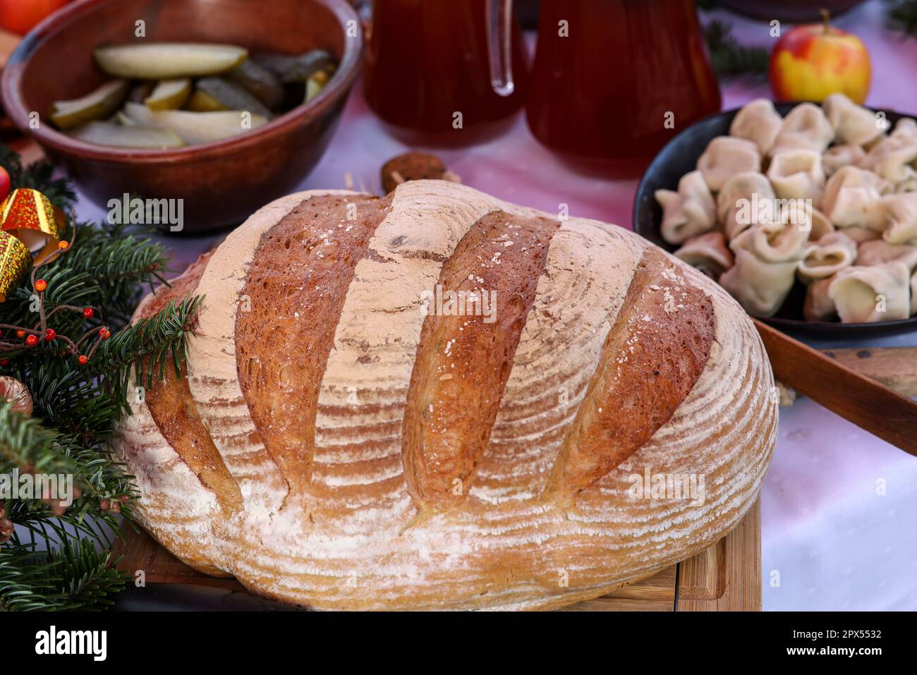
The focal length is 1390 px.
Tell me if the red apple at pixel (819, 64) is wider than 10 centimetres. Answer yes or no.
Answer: no
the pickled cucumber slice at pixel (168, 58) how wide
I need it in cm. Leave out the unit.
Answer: 2.4
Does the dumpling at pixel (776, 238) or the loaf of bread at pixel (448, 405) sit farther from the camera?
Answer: dumpling
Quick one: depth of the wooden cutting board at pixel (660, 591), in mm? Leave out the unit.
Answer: 685
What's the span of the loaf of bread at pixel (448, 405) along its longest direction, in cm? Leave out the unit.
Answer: 31.2
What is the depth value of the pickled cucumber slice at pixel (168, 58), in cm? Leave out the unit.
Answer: 90.7
